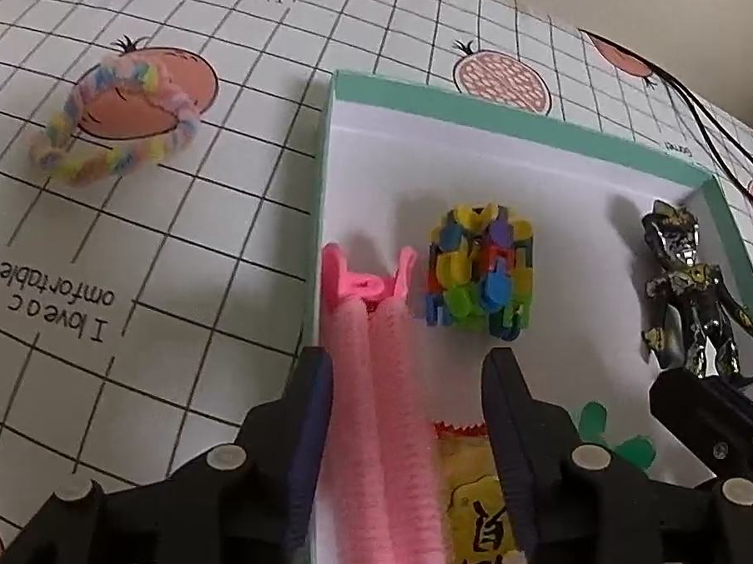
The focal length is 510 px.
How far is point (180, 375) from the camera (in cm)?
15.0
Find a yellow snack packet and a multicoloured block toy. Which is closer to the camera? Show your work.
Yellow snack packet: pixel (473, 526), depth ≈ 12.3 cm
Multicoloured block toy: pixel (479, 272), depth ≈ 16.6 cm
Compare the depths: 12.3 < 16.6
Closer to the camera: yellow snack packet
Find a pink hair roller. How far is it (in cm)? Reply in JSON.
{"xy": [394, 451], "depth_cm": 11.9}
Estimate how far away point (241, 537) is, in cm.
6.4
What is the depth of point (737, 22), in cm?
37.9
